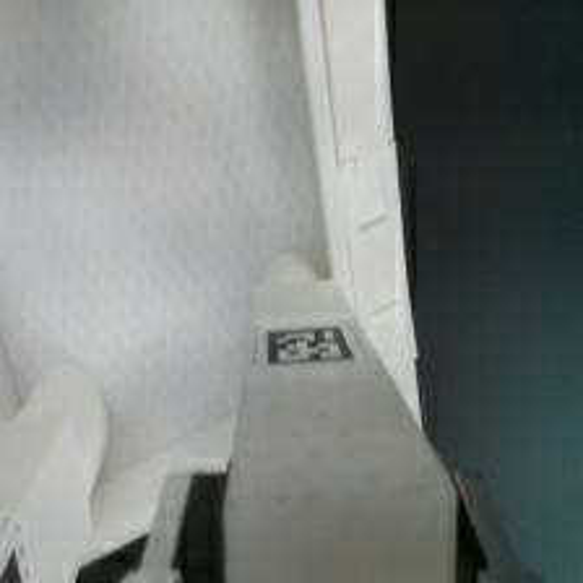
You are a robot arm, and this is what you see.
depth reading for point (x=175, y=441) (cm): 19
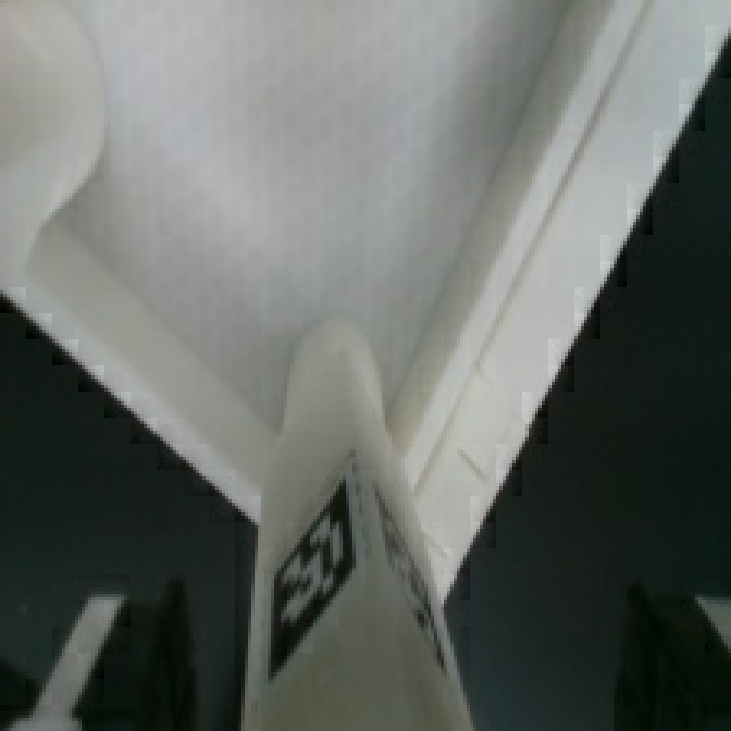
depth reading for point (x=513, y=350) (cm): 16
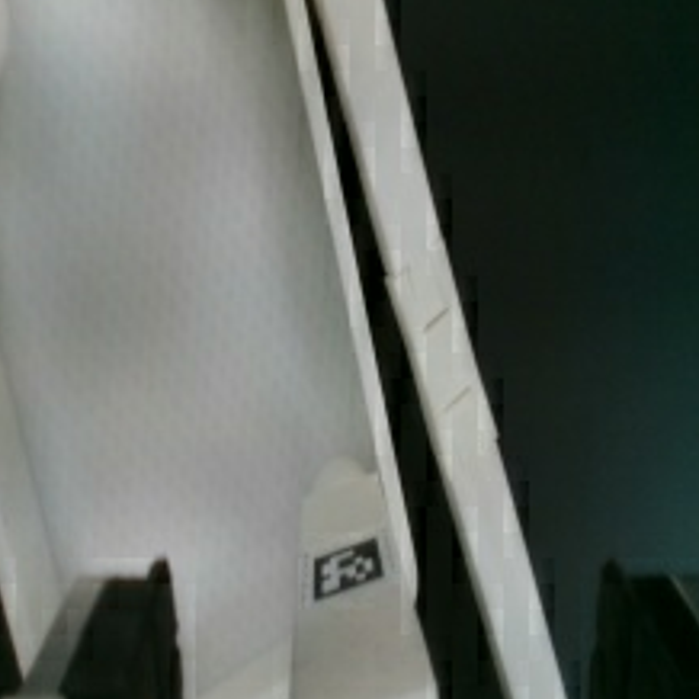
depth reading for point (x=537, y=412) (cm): 23
